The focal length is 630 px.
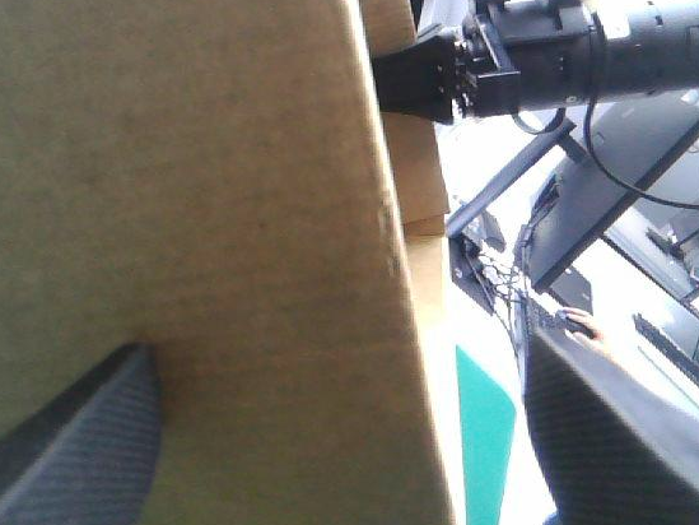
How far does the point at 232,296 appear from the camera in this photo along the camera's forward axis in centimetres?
11.3

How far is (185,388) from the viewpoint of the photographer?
12.1cm

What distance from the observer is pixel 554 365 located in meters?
0.106

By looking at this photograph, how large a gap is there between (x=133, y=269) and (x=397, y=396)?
53 millimetres

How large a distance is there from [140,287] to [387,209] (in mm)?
47

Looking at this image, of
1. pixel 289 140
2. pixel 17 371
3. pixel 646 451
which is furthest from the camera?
pixel 17 371

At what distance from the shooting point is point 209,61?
98 millimetres

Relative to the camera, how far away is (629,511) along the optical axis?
0.280ft

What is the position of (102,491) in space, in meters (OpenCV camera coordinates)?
(-0.037, 0.034, 0.096)

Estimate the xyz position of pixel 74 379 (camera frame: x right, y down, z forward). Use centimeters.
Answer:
(-5.3, 2.2, 12.3)

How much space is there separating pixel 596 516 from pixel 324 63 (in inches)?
3.09

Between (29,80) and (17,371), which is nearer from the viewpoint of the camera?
(29,80)

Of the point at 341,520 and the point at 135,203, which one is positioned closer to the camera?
the point at 135,203

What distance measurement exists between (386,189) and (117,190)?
0.046 meters

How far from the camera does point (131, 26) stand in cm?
9.7

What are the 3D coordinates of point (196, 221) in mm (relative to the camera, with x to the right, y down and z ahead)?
(-26, -7, 108)

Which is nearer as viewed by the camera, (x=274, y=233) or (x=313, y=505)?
(x=274, y=233)

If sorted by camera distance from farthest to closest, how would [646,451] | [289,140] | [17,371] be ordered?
[17,371], [289,140], [646,451]

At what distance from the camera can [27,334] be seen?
12.1cm

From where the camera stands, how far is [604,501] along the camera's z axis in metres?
0.093

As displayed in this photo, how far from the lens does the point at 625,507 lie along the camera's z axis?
3.41 inches

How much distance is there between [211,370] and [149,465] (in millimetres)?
19
